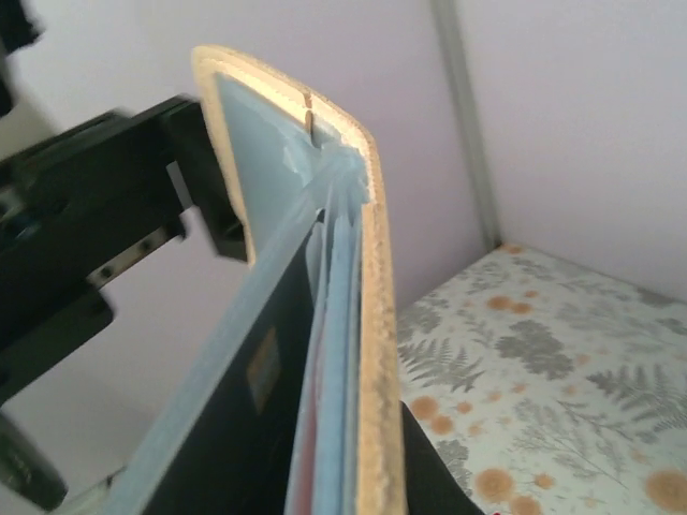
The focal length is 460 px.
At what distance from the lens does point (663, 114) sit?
0.533 metres

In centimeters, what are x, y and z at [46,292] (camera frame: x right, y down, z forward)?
(-11.0, 1.3, 17.3)

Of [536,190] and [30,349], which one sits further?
[536,190]

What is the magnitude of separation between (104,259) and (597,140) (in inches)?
25.56

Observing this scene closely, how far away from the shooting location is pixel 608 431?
1.693 feet

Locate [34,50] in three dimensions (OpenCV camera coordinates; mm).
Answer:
(-346, -232, 524)

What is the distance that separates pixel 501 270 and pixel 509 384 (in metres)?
0.272

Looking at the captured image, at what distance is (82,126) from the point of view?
0.175 meters

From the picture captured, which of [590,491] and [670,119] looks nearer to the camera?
[590,491]

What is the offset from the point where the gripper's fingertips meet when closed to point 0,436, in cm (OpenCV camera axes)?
(-8.4, 0.6, 1.2)

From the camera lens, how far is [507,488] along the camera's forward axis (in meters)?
0.502

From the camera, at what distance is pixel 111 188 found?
175mm

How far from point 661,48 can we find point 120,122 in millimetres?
574

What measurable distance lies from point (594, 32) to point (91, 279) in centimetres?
62.1

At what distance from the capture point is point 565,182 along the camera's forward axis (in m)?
0.715

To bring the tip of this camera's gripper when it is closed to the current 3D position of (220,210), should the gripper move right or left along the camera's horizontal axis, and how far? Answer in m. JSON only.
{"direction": "left", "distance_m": 0.056}

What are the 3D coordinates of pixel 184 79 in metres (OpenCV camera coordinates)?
(-0.206, -0.230, 0.601)

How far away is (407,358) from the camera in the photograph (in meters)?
0.726

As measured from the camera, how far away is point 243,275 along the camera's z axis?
2.352ft

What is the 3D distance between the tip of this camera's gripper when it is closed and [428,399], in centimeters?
58.7

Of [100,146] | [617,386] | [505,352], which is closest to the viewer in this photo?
[100,146]

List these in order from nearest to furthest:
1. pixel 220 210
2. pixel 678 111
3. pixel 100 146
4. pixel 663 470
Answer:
pixel 100 146
pixel 220 210
pixel 663 470
pixel 678 111

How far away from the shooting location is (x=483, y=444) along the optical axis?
21.95 inches

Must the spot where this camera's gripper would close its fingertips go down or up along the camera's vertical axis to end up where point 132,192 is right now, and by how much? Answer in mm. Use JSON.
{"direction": "up", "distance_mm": 60}

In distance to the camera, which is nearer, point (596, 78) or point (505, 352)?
point (596, 78)

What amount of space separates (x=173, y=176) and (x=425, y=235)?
2.321 feet

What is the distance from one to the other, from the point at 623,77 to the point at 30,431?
91.3 centimetres
